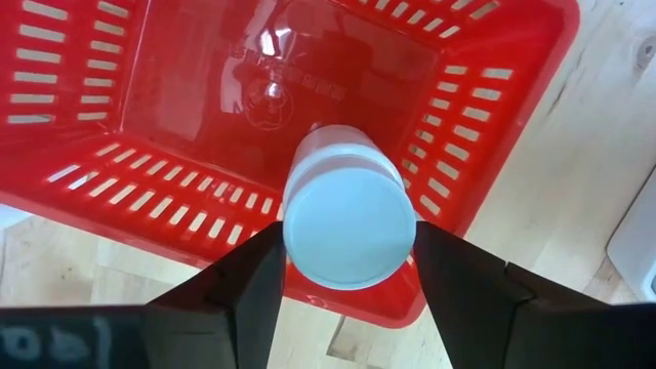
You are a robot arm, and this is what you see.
Input: In the wrist camera image, what side-to-side and up-down translation aligns the tool tip with the red basket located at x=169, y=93? Report lengths in inches. Round it. Don't use digits.
Output: Left three inches, up two inches.
Input: the depth at the red basket? Report lengths in inches. Round it. Don't use digits.
Output: Six inches.
